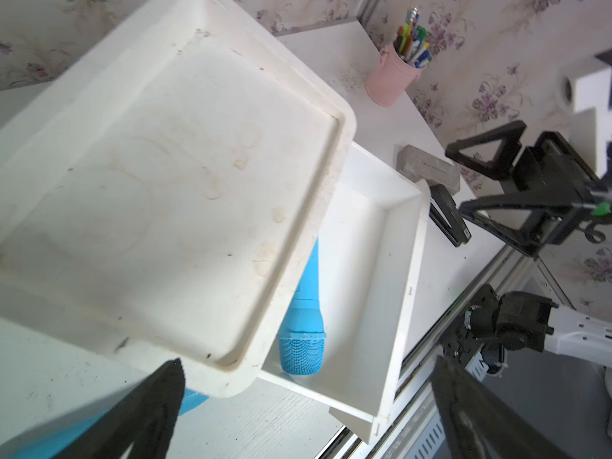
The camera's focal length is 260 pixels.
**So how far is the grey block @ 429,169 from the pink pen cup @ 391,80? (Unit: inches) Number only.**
8.4

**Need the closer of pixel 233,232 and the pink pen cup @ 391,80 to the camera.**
pixel 233,232

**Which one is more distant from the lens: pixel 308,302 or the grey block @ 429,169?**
grey block @ 429,169

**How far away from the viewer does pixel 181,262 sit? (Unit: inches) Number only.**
7.6

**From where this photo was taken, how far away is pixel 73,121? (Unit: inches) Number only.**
6.7

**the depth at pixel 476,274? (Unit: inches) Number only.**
23.8

